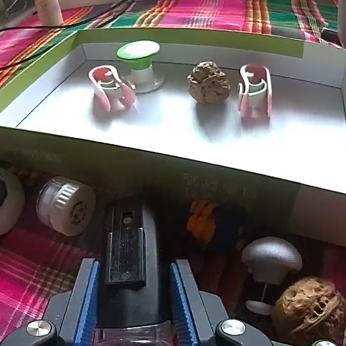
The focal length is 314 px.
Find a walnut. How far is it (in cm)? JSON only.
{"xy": [209, 80], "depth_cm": 18.6}
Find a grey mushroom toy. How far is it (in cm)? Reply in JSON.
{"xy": [270, 256], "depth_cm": 10.9}
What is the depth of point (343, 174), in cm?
14.7
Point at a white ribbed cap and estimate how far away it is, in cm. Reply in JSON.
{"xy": [66, 205], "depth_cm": 14.3}
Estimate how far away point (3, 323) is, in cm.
13.4
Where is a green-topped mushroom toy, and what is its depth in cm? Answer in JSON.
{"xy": [140, 58], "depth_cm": 21.0}
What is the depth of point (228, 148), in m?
0.177
